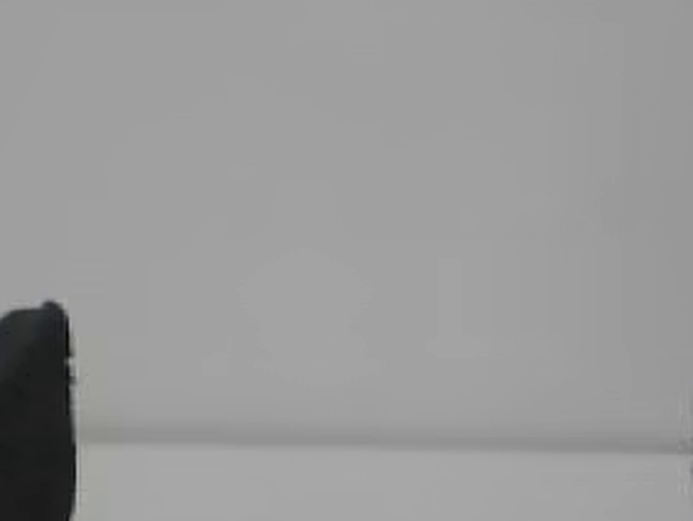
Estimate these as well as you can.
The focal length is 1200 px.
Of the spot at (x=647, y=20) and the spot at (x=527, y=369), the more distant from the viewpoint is the spot at (x=527, y=369).
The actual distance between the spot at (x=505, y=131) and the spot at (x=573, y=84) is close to 4.6 cm.
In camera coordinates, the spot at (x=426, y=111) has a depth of 65.2 cm.
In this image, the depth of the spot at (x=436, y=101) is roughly 64.9 cm.
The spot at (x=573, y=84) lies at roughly 64.1 cm from the camera.
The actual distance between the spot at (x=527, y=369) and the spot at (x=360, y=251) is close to 12.9 cm.
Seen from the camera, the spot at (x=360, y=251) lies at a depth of 70.0 cm.
